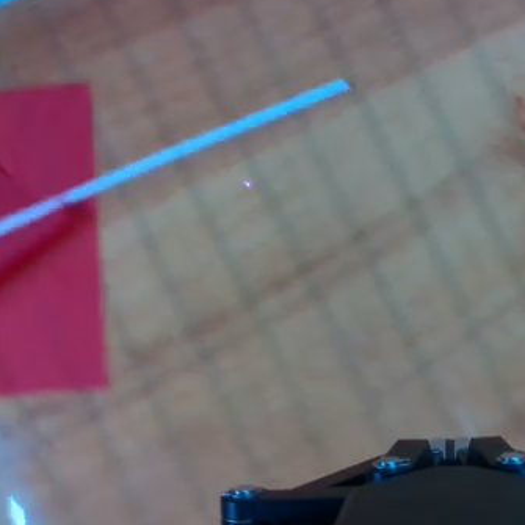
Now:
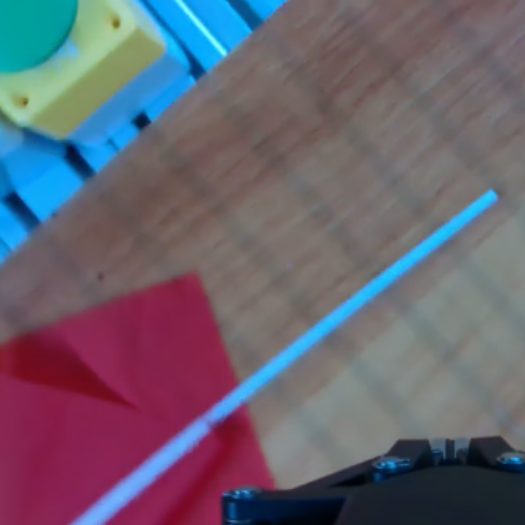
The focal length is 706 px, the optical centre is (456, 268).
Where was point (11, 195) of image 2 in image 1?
out of view
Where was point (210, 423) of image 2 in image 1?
[63, 203]
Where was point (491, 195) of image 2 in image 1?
[342, 83]
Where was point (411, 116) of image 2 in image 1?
[296, 3]
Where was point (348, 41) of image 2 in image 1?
out of view
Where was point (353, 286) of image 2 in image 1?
[211, 126]
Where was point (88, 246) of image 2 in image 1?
[11, 39]
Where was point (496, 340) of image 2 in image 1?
[314, 201]
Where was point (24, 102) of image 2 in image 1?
out of view
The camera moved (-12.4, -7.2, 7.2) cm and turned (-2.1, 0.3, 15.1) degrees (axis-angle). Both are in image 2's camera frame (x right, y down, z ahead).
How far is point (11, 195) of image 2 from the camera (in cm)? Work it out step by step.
Same point in image 1: out of view, so can't triangulate
Depth ≈ 38.3 cm
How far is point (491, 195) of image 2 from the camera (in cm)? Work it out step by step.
Same point in image 1: (342, 83)
Lens distortion: small
Without the rotation = (342, 83) rotated by (2.1, -0.3, -15.1) degrees = (289, 92)
Shift in x = 289 − 491 = -202 px
Pixels from centre = 289 − 456 = -167 px
Depth = (focal length × move right − pixels from centre × move ahead) / shift = (706 × (-12.4) − (-167) × 7.2) / (-202) = (-8754.4 − (-1202.4)) / (-202) = -7552 / (-202) = 37.4 cm
